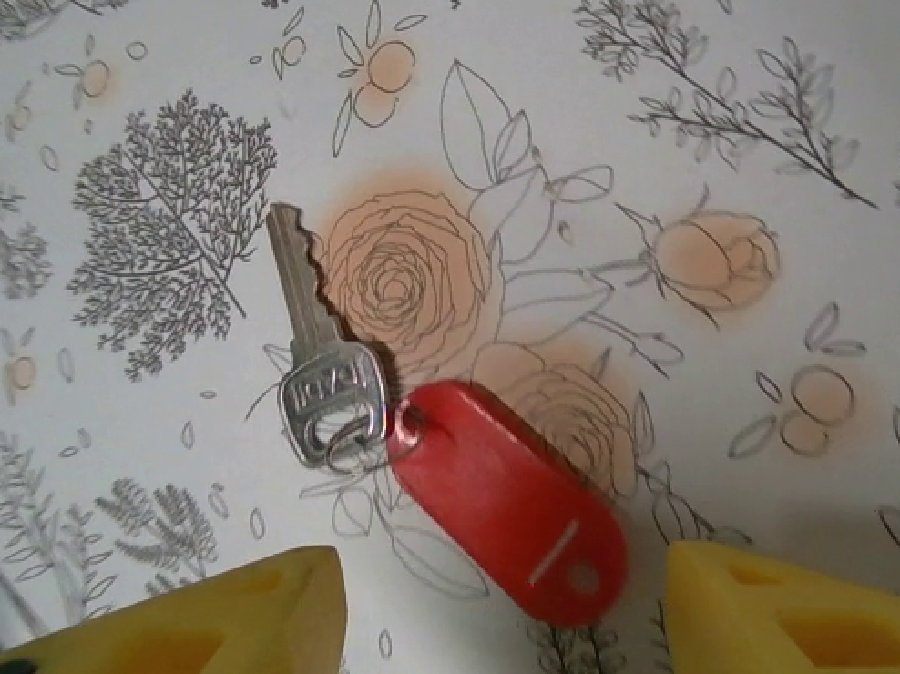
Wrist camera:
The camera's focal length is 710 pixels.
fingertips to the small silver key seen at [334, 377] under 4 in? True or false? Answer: true
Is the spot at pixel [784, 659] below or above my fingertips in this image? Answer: The spot at pixel [784, 659] appears below the fingertips in the image.
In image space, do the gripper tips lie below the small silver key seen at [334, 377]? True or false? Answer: True.
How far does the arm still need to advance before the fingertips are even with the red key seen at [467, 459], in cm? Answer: About 2.9 cm, forward only.
